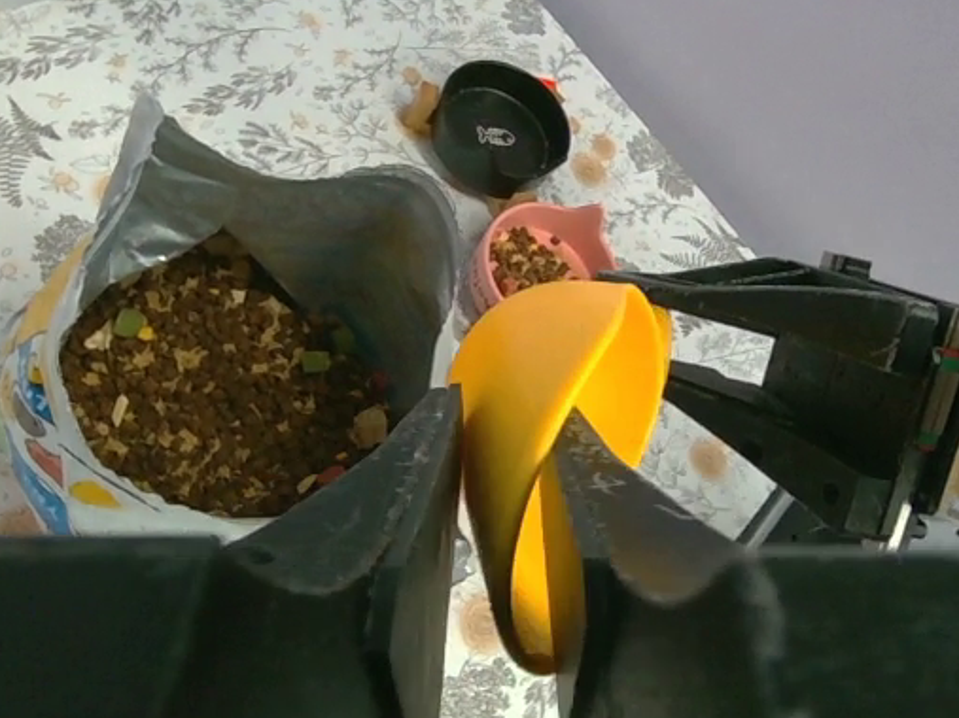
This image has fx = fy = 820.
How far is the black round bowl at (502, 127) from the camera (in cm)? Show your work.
Physical span ~ 12.9 cm
Edges: (457, 68), (534, 183)
Span in pixels = sqrt((534 - 457)**2 + (183 - 68)**2) = 138 px
Distance = focal length * physical span / span in pixels = 820 * 12.9 / 138 = 76.7 cm
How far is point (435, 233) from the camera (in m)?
0.362
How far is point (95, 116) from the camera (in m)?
0.621
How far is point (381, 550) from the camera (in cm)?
7.4
